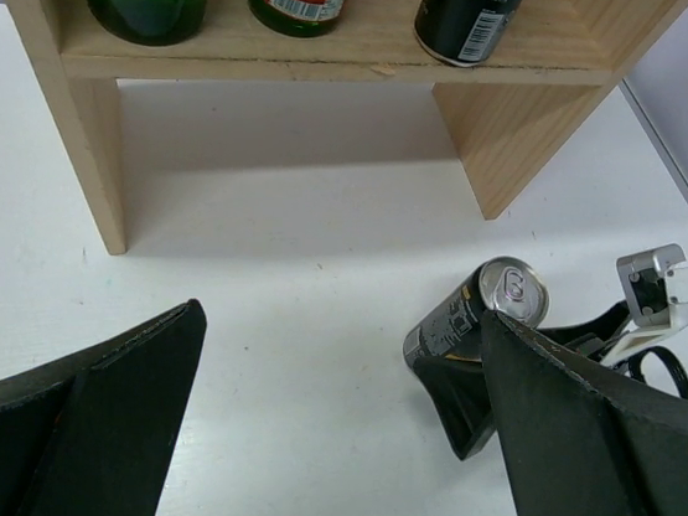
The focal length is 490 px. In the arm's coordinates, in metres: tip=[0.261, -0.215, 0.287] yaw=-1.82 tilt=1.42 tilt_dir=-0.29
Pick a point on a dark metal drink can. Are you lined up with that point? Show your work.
Dark metal drink can: pixel (503, 284)
Spot straight below the gripper: (255, 452)
Gap right in the picture ≈ 0.142 m
Gap up in the picture ≈ 0.094 m
Picture right, in the arm's axes = (cos(yaw), sin(yaw)) = (cos(-1.82), sin(-1.82)) = (-0.247, -0.969)
Picture up, in the arm's axes = (-sin(yaw), cos(yaw)) = (0.969, -0.247)
Move = gap right × picture right + gap up × picture up = 0.142 × (-0.247, -0.969) + 0.094 × (0.969, -0.247) = (0.056, -0.161) m
New position = tip + move = (0.261, -0.215) + (0.056, -0.161) = (0.317, -0.376) m
Distance to move = √(0.056² + (-0.161)²) = 0.170 m
Lined up (within 0.02 m)? 0.170 ≥ 0.02, so no
